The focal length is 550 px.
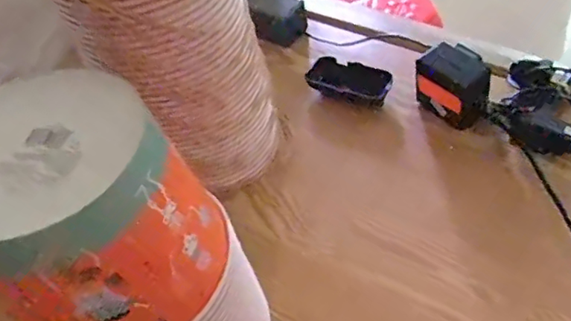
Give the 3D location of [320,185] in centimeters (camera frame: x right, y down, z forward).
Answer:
(4.1, 2.9, 63.9)

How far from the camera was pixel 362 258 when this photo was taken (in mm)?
554

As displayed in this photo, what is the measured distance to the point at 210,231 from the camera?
0.393 m

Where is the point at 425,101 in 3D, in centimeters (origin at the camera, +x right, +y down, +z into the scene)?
(17.4, -7.4, 67.4)

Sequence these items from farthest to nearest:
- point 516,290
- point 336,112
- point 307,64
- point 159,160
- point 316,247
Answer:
point 307,64 > point 336,112 > point 316,247 > point 516,290 > point 159,160

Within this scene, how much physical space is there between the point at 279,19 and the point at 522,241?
45.0 cm

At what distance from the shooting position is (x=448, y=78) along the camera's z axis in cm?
63.3

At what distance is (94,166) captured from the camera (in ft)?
1.038

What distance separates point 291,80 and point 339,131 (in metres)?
0.098

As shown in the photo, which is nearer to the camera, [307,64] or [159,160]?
[159,160]

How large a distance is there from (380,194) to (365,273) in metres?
0.109

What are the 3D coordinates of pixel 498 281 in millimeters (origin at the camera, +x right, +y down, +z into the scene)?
(207, 117, 511)

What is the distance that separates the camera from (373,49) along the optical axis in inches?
29.94

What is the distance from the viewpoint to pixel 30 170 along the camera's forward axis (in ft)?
1.075

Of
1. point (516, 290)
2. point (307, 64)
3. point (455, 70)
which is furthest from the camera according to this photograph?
point (307, 64)

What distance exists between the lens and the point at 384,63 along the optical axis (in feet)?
2.439

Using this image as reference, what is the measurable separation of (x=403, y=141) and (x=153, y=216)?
15.63 inches

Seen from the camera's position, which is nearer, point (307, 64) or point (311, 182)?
point (311, 182)

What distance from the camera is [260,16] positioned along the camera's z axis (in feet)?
2.551

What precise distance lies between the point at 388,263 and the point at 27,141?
13.52 inches

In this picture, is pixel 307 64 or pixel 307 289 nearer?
pixel 307 289

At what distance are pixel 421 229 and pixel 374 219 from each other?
54 millimetres

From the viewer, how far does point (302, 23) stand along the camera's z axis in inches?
31.60
